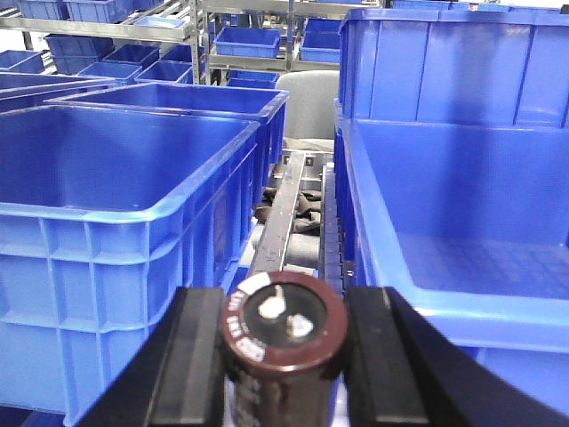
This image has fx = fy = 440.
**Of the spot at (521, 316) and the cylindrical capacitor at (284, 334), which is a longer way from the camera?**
the spot at (521, 316)

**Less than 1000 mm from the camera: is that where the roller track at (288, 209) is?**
yes

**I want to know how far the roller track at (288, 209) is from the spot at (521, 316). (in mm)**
498 mm

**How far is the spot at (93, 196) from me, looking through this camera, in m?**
0.668 m

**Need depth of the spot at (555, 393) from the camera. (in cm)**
20.1 cm

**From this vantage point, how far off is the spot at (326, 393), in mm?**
93 mm

